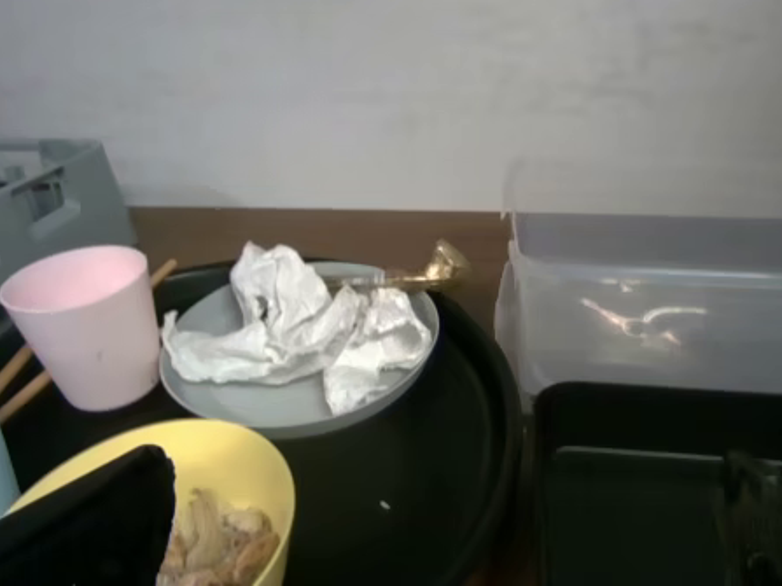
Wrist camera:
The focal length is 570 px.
the pink cup span (inches) = 4
the shallow black tray near 427,460 observed depth (inches) = 12
deeper object, the yellow bowl vs the pink cup = pink cup
